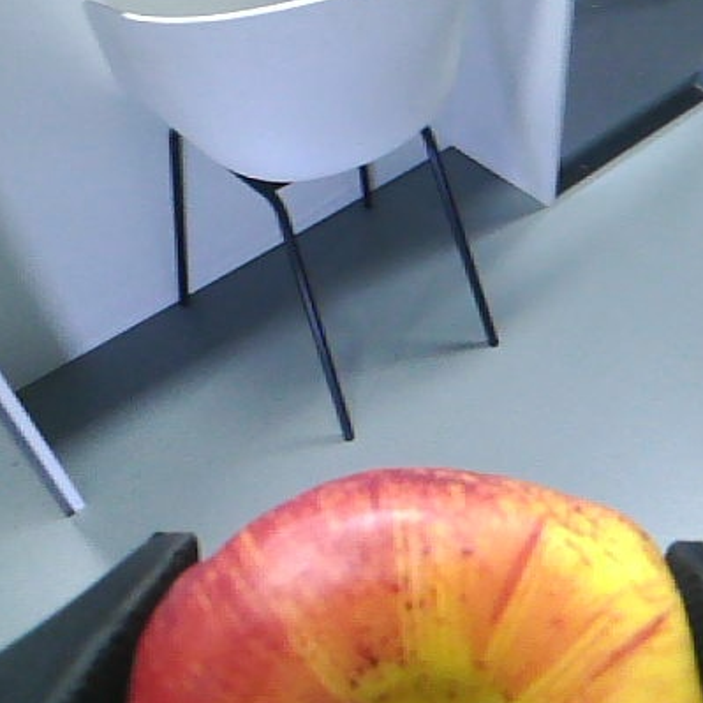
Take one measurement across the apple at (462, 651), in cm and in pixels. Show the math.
Physical size ≈ 6.1 cm
Opposite edges: (138, 651), (691, 651)
Apparent size = 691 - 138 = 553 px
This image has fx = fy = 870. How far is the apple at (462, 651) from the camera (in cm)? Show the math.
Depth = focal length × physical size / apparent size = 870 × 6.1 / 553 = 9.6 cm
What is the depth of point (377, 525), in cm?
9.8
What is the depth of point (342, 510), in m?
0.100
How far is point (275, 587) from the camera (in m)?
0.095
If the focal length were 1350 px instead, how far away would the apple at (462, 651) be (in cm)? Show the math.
Depth = focal length × physical size / apparent size = 1350 × 6.1 / 553 = 14.9 cm
